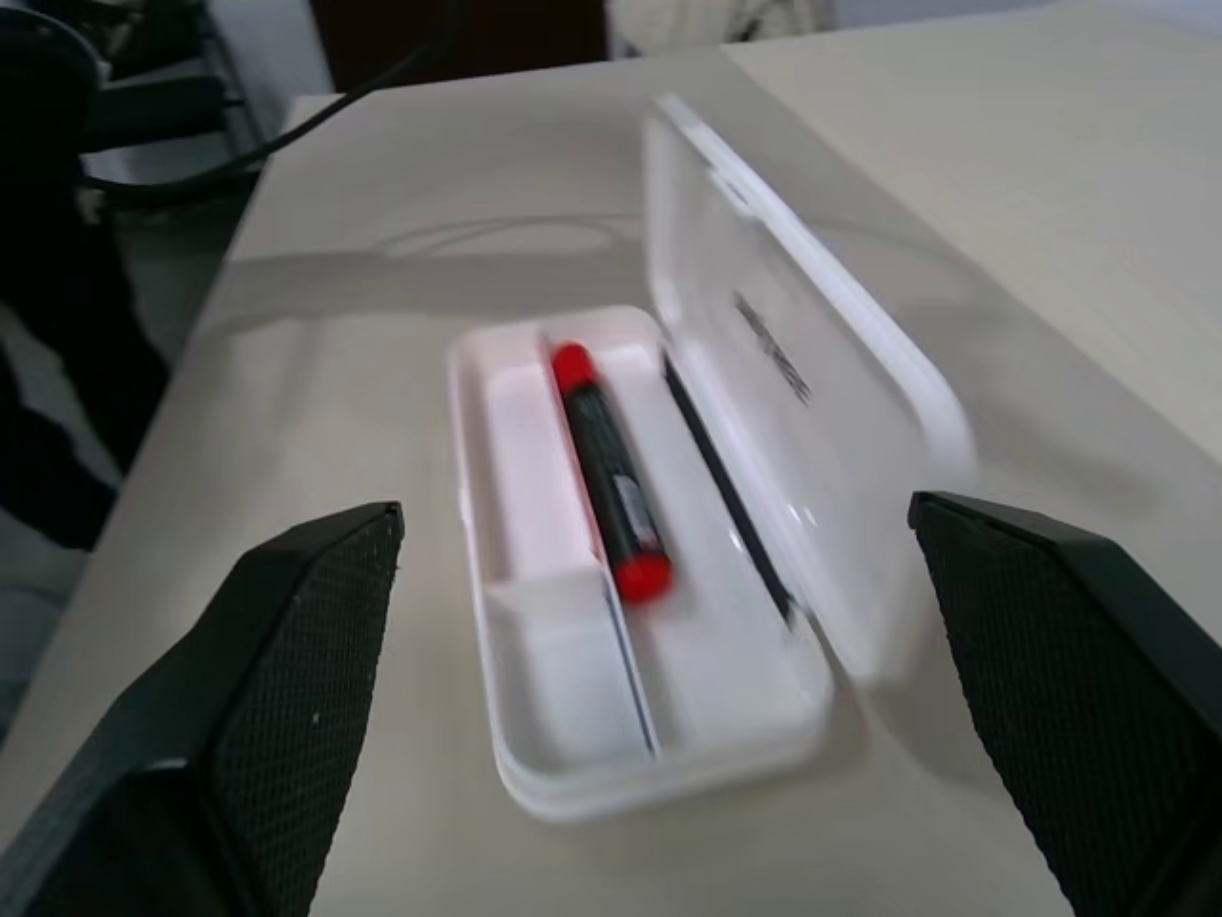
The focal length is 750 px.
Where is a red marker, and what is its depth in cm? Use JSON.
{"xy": [638, 558], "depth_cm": 21.1}
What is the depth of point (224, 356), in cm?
33.9
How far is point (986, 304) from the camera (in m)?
0.329
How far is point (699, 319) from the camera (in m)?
0.277
